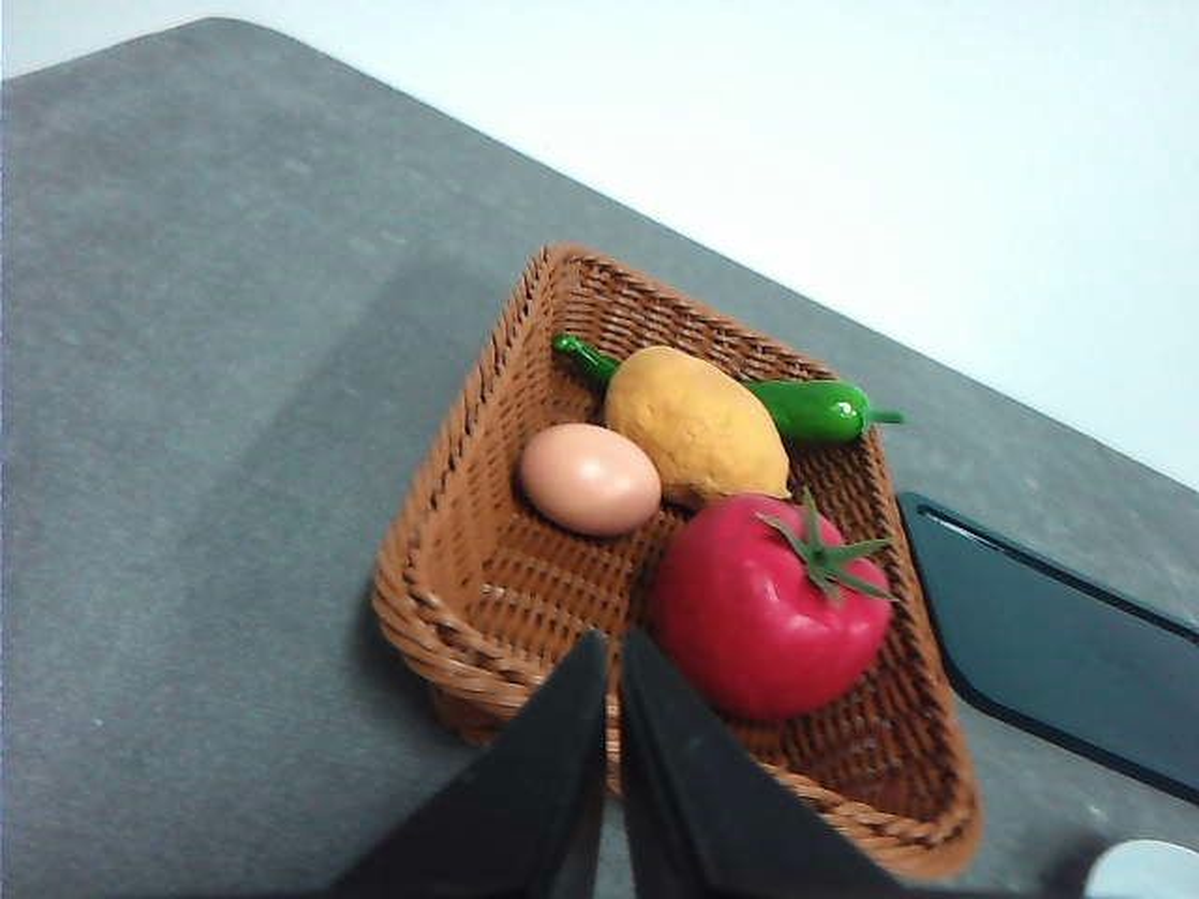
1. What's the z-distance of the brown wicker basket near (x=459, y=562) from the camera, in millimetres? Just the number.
284
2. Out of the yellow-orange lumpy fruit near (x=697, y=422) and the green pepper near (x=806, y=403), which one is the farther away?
green pepper
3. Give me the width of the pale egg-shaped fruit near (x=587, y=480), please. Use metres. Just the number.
0.042
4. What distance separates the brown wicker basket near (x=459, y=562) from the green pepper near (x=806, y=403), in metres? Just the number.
0.209
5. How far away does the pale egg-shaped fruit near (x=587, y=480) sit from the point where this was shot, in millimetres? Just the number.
327
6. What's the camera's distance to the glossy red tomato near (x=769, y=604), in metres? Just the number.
0.274
